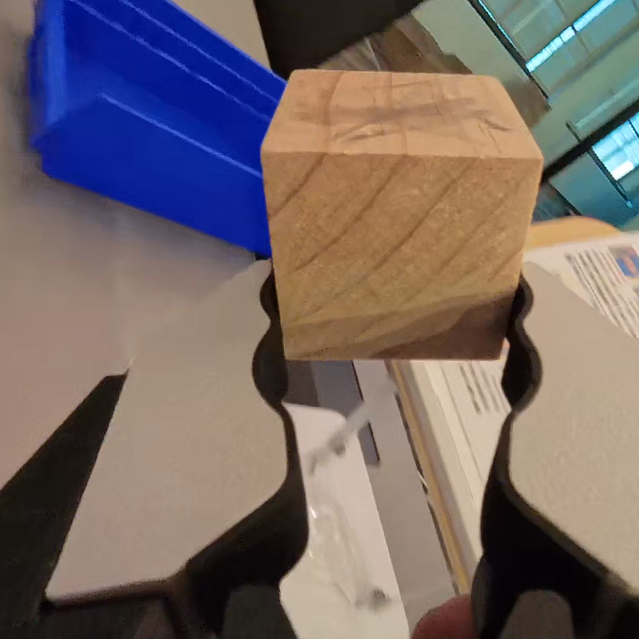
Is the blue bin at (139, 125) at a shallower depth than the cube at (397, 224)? No
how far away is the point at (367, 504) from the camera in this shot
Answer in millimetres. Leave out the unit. 521
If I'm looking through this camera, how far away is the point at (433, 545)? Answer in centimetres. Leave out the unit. 56.3
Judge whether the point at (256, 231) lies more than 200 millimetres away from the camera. Yes
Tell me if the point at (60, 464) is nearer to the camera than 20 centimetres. Yes
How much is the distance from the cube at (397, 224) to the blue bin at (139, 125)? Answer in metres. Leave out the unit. 0.397
